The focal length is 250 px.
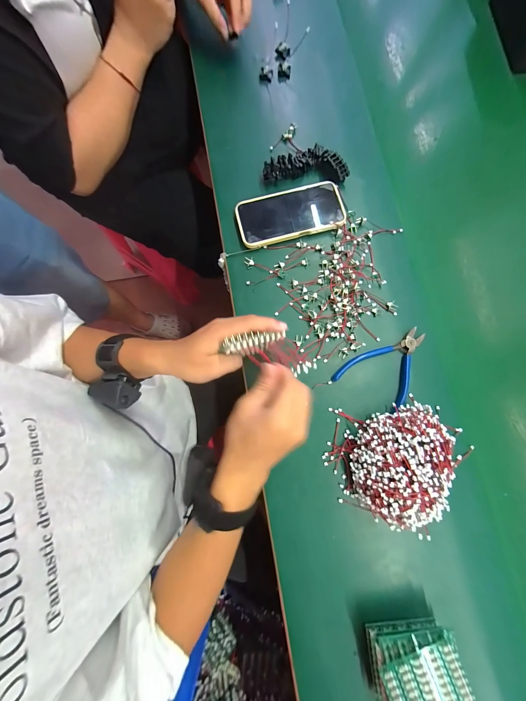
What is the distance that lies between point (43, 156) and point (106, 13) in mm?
224

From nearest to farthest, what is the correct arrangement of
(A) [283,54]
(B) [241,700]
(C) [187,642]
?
(C) [187,642]
(A) [283,54]
(B) [241,700]

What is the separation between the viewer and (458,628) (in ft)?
0.972

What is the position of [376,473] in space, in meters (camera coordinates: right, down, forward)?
(0.141, 0.152, 0.301)

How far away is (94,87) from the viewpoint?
1.370 ft

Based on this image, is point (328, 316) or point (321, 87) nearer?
point (328, 316)

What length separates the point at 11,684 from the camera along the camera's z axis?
0.517ft

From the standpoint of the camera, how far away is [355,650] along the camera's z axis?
31.4 centimetres

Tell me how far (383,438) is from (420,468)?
50 millimetres

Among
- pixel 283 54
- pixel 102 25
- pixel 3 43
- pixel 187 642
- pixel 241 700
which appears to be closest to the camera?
pixel 187 642

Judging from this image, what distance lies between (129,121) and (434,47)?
3.200 feet

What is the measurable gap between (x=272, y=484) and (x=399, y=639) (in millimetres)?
218

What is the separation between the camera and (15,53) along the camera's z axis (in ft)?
1.075

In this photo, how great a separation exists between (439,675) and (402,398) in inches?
11.80

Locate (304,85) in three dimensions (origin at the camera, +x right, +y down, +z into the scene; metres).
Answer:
(0.085, -0.525, 0.494)

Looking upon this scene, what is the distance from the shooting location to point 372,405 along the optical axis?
36.3 centimetres

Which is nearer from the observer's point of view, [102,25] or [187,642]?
[187,642]

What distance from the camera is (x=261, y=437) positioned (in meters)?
0.237

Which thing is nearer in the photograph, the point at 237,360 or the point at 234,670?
the point at 237,360

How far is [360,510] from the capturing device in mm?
338

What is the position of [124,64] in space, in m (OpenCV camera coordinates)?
(-0.224, -0.469, 0.420)

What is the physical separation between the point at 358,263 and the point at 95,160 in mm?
514

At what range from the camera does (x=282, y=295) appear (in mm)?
394
